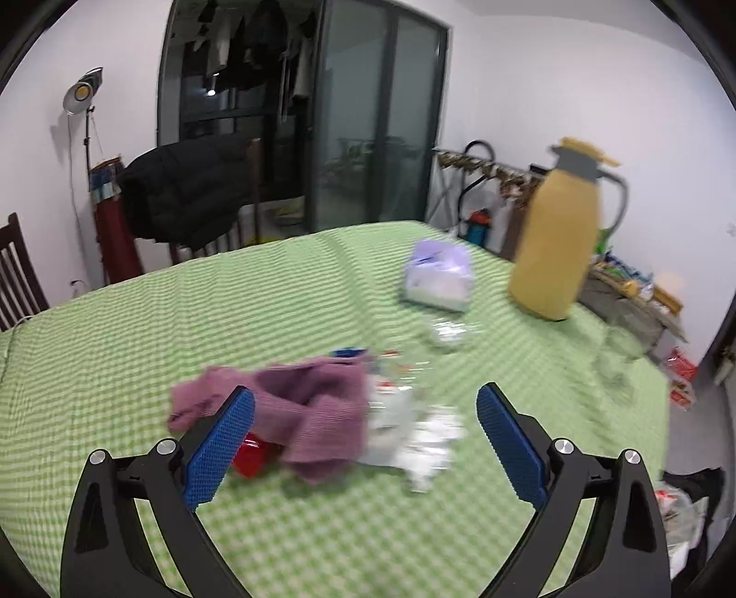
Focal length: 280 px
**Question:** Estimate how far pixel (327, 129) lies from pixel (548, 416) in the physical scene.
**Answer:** Best guess: 2.11 m.

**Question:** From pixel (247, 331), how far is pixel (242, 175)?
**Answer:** The distance is about 0.74 m.

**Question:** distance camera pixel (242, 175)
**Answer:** About 0.83 m.

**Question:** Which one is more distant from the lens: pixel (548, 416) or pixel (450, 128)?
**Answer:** Pixel (450, 128) is the farther one.

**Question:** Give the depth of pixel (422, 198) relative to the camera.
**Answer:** 2.60 m from the camera.

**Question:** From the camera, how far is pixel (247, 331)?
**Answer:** That's 0.34 m.

